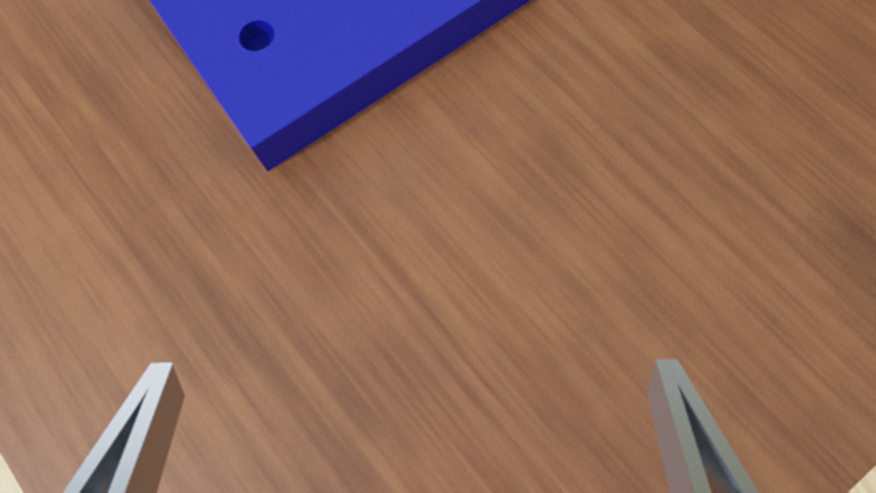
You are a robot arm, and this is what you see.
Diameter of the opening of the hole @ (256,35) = 0.7 in
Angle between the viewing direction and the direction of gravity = 19 degrees
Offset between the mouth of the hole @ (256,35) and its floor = 0.4 in
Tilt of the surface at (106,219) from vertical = 90 degrees
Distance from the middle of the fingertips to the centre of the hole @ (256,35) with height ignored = 7.9 in
